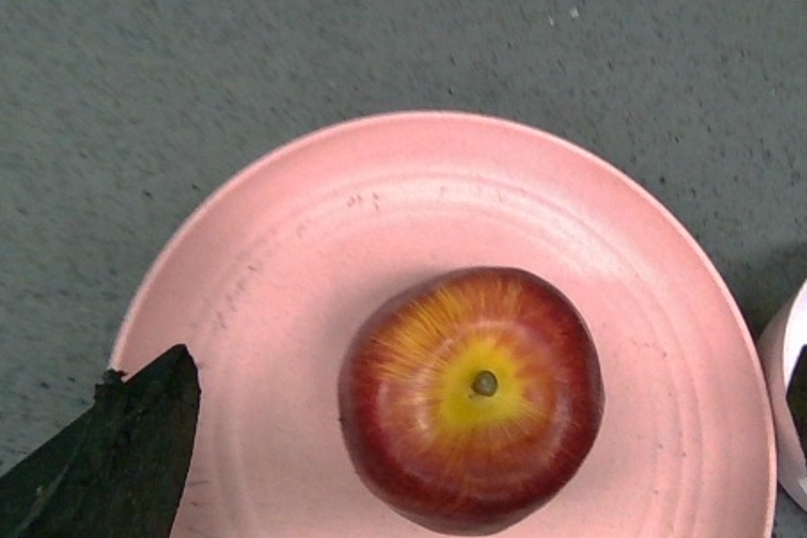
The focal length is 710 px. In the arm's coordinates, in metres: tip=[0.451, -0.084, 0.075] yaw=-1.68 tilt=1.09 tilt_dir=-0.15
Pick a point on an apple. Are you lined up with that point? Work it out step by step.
Apple: at (471, 387)
Where the gripper would land if lowered vertically: (418, 518)
Offset right in the picture ≈ 0.013 m
Offset up in the picture ≈ 0.031 m
Picture right, in the arm's axes = (cos(yaw), sin(yaw)) = (cos(-1.68), sin(-1.68)) = (-0.109, -0.994)
Picture up, in the arm's axes = (-sin(yaw), cos(yaw)) = (0.994, -0.109)
Move = offset right × picture right + offset up × picture up = 0.013 × (-0.109, -0.994) + 0.031 × (0.994, -0.109) = (0.029, -0.016) m
Target = tip + move = (0.451, -0.084) + (0.029, -0.016) = (0.480, -0.100) m
Distance to move = √(0.029² + (-0.016)²) = 0.033 m
Lined up (within 0.02 m)? 0.033 ≥ 0.02, so no
